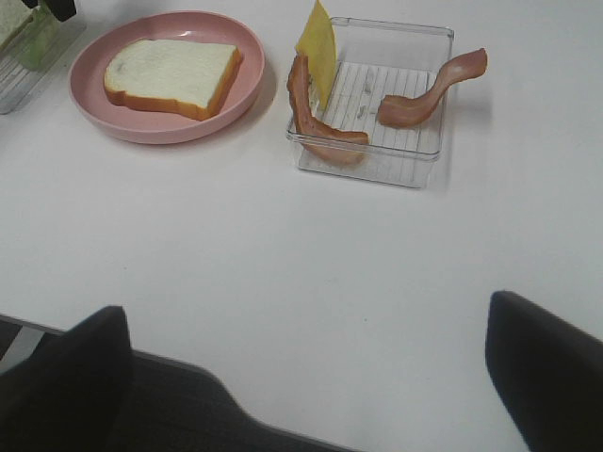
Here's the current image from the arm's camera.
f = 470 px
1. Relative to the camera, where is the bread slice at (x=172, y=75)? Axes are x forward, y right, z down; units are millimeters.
(487, -132, -137)
